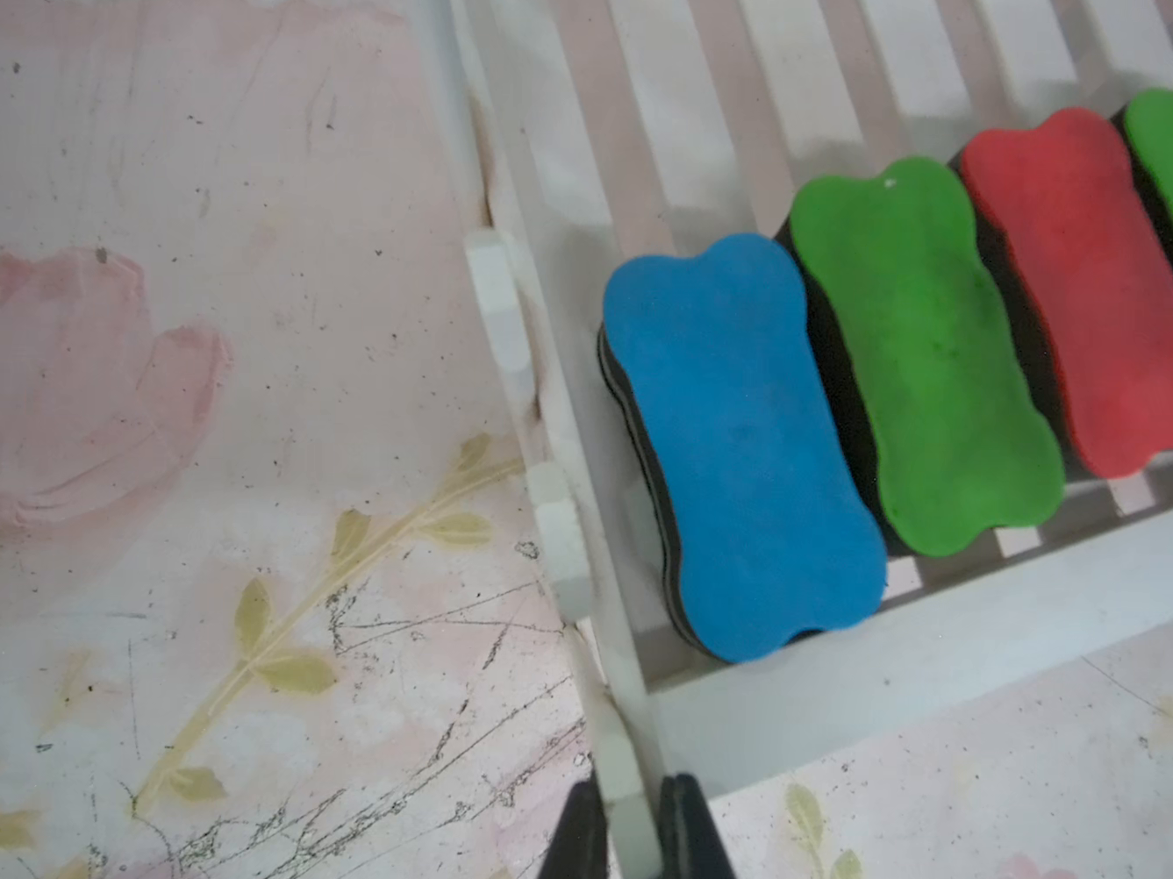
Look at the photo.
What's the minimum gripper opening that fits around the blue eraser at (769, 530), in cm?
Probably around 3.4 centimeters.
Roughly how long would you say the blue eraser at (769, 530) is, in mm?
It comes to about 65 millimeters.
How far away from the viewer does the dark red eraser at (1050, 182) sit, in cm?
11.8 centimeters.
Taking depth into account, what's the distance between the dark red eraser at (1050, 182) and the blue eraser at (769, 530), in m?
Somewhere around 0.089 meters.
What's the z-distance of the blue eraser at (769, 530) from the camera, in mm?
101 millimeters from the camera.
